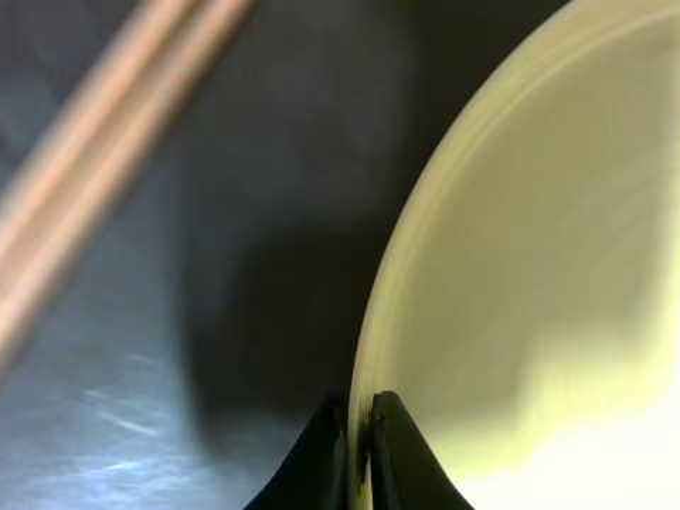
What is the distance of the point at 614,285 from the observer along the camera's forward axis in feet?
0.340

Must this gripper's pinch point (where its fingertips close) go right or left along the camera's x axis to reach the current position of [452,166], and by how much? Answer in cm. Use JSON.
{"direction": "right", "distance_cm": 2.1}

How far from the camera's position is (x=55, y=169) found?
0.088 metres

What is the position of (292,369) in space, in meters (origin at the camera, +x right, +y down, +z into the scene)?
(-0.010, 0.025, 0.100)

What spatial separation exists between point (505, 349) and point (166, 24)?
0.096 m

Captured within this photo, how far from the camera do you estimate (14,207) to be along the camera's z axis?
0.088 meters

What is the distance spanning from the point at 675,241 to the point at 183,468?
0.122 m

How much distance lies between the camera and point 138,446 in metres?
0.098

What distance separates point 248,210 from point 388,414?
48mm

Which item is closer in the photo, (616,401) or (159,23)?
(159,23)

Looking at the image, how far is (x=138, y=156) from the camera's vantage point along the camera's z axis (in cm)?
9.0

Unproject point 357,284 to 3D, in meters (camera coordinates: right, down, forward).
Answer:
(0.004, 0.006, 0.099)

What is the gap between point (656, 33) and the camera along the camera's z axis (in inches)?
3.77

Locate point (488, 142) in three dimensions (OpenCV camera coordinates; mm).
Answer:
(31, -24, 95)

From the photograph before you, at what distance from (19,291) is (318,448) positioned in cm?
6.6

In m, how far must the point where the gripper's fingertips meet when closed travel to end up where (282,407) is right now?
0.016

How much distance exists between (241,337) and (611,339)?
0.279 ft

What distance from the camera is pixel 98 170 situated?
0.293 feet

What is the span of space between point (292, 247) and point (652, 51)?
8.8cm

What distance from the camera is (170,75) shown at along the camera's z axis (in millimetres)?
88

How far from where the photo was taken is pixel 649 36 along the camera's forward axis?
96mm

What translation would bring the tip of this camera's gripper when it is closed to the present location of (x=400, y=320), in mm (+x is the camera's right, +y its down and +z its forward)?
(11, -20, 3)

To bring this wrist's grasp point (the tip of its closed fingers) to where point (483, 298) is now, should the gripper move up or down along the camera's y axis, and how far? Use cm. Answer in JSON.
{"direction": "up", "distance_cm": 2.4}
